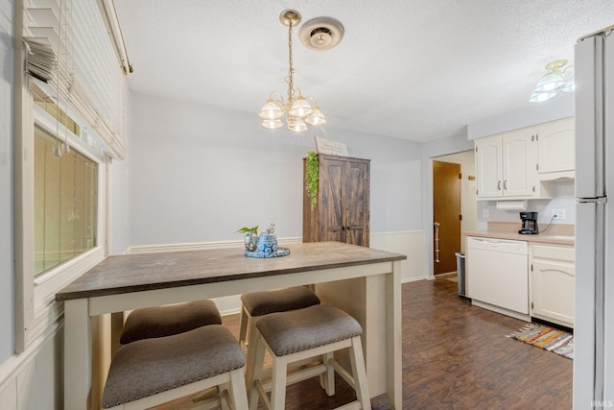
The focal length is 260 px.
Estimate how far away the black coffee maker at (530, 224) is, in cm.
306.6
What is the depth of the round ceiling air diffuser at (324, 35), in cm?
170.8
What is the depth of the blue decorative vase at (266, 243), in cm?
158.6
